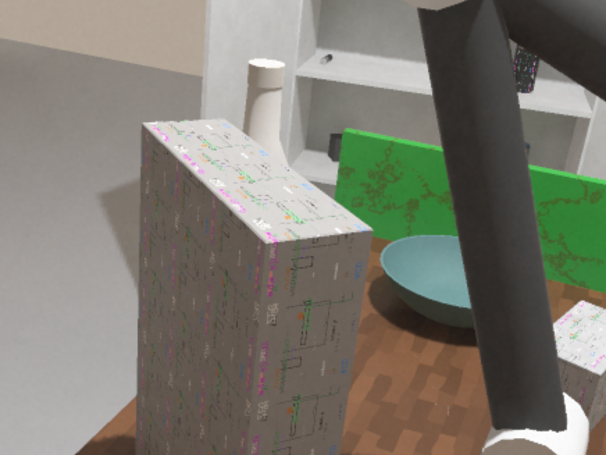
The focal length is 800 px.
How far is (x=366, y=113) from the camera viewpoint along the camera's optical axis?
241.9cm

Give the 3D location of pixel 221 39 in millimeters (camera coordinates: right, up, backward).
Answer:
(-187, 432, -1839)

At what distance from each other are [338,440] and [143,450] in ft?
0.71

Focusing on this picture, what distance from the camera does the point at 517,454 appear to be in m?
0.53

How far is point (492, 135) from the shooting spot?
47.8 centimetres

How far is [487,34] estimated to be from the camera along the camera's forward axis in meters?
0.47

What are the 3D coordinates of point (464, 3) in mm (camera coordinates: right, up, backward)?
(92, 127, -459)

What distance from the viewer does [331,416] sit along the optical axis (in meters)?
0.44

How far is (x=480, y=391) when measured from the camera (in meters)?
0.79

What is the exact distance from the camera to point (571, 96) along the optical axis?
2184 millimetres

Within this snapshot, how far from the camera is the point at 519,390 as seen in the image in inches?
20.58

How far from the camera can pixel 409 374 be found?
80.4 centimetres

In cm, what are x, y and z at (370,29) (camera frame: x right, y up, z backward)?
(19.4, 57.1, -232.6)
